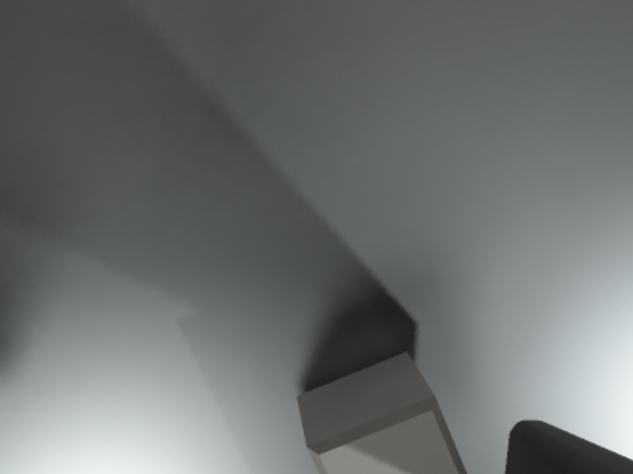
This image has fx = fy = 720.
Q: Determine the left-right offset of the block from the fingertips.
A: 2.6 cm to the right
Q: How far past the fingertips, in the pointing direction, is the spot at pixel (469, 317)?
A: roughly 1.7 cm
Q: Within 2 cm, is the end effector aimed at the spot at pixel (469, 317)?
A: no
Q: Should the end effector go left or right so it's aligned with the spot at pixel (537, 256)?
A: right
